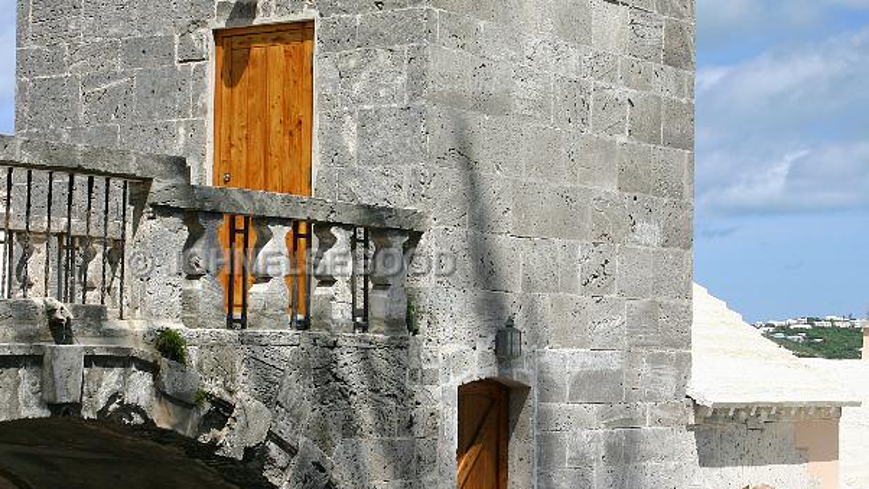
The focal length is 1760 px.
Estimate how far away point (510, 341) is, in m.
11.484
